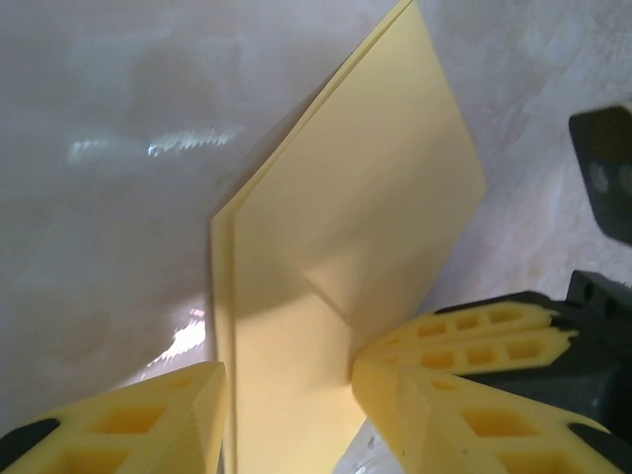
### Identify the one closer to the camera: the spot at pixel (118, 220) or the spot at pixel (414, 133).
The spot at pixel (118, 220)

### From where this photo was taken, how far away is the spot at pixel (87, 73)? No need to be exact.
3 inches

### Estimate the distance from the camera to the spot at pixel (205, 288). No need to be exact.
4 inches

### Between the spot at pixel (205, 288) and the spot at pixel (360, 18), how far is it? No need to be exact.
4 inches

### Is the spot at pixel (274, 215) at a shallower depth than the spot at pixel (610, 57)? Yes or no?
Yes

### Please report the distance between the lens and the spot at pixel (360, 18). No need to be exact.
5 inches

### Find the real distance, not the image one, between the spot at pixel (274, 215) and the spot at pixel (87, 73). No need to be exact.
2 inches

